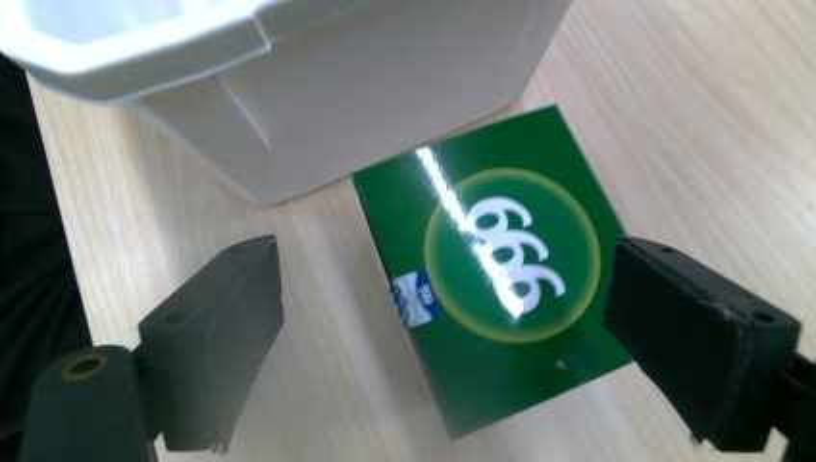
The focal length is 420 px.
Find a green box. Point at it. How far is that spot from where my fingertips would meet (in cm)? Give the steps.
Where the fingertips would meet: pixel (440, 255), depth ≈ 11.2 cm
Green box: pixel (497, 230), depth ≈ 12.9 cm
Ahead = object depth − fingertip depth = 12.9 − 11.2 = 1.7 cm
Right of the fingertips ≈ 1.9 cm
Down from the fingertips ≈ -0.7 cm
Distance = √(ahead² + right² + down²) = √(1.7² + 1.9² + (-0.7)²) = 2.6 cm
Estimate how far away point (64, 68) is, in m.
0.087
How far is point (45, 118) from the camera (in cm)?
22.7
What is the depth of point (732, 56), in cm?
23.2
